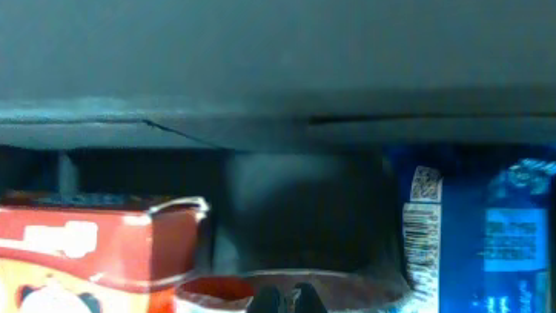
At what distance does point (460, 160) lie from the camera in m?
0.144

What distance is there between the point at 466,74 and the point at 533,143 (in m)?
0.041

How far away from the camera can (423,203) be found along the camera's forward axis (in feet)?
0.488

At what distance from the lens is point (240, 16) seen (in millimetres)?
129

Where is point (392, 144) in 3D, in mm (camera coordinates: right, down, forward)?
(36, -4, 157)

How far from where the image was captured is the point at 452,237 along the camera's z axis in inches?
5.54

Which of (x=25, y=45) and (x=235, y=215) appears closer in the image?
(x=25, y=45)

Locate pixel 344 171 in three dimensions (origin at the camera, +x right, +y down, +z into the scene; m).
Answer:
(0.026, 0.005, 0.191)

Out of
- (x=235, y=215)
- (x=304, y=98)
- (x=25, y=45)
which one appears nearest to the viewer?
(x=304, y=98)

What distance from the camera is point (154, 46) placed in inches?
5.10

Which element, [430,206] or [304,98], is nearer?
[304,98]

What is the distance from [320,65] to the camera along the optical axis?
0.388 ft

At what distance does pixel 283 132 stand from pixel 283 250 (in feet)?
0.226

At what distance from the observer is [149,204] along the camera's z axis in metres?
0.152

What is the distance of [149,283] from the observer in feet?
0.485

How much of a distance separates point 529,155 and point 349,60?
63 mm

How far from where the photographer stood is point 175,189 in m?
0.204

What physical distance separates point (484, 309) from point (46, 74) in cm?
13.4

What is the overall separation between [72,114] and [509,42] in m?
0.107

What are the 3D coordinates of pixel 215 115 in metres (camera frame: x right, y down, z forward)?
(-0.015, -0.010, 0.121)

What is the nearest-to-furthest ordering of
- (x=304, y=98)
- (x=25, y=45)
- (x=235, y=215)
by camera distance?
(x=304, y=98) < (x=25, y=45) < (x=235, y=215)

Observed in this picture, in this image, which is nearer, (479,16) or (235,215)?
(479,16)

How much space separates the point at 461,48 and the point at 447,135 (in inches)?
1.07
